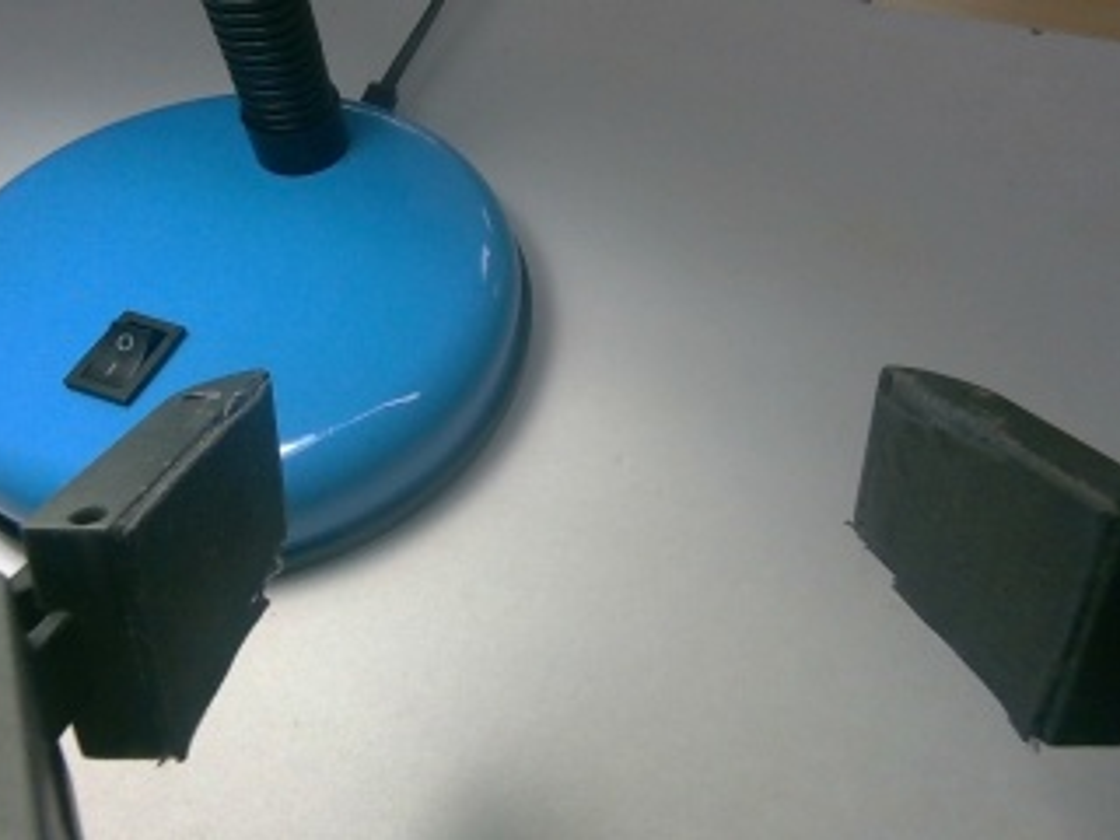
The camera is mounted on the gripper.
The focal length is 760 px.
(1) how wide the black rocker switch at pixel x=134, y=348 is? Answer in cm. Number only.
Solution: 2.0
